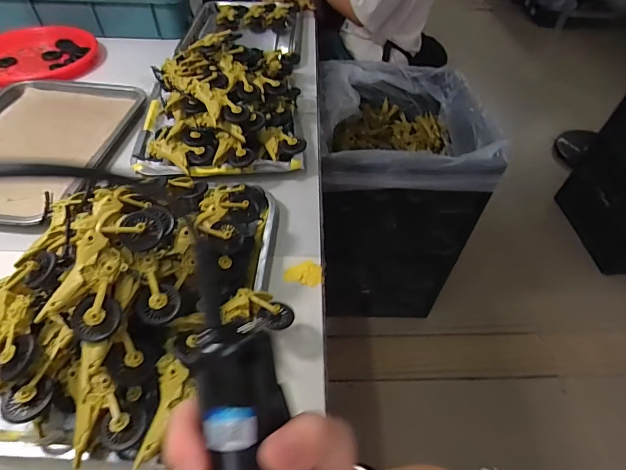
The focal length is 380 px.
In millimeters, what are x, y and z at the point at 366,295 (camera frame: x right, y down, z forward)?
(164, 186, 1165)

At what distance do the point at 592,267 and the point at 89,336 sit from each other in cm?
172.7

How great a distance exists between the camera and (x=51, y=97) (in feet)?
2.262

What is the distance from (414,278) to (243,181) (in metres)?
0.690

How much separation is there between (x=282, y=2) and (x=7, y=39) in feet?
2.045

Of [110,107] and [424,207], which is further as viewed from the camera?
[424,207]

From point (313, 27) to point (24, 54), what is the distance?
2.066 ft

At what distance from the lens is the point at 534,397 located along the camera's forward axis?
117.9 cm

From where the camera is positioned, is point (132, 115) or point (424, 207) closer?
point (132, 115)

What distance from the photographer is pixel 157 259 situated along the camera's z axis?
0.361m

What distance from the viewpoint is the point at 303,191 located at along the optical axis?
0.565 meters

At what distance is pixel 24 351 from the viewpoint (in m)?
0.316

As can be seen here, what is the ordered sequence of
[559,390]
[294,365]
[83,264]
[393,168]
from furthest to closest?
[559,390], [393,168], [294,365], [83,264]

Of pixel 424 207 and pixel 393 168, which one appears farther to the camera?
pixel 424 207

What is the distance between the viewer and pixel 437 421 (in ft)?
4.549

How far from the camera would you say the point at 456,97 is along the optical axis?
38.08 inches

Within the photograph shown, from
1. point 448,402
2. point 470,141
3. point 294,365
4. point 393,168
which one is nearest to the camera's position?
point 294,365

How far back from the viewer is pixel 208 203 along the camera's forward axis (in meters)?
0.438

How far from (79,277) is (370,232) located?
0.769 metres

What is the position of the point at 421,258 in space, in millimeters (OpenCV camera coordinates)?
(295, 63, 1037)

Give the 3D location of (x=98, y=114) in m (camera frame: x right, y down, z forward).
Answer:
(-0.372, -0.210, 0.663)

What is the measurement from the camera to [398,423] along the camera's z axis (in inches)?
57.31

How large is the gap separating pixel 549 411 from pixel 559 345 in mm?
207
